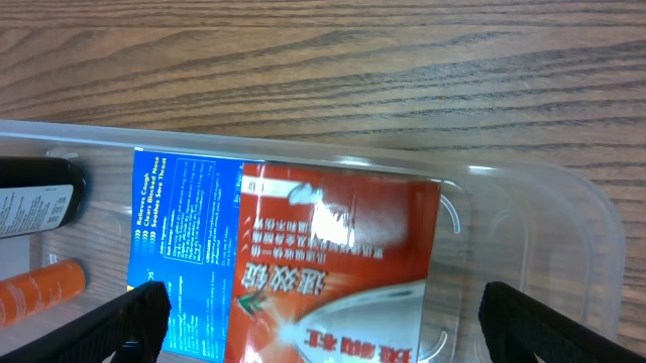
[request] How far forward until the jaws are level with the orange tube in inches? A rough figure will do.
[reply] Approximately 3 in.
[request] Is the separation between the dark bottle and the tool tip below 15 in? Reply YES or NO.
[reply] YES.
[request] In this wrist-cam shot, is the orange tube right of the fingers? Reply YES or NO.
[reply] NO.
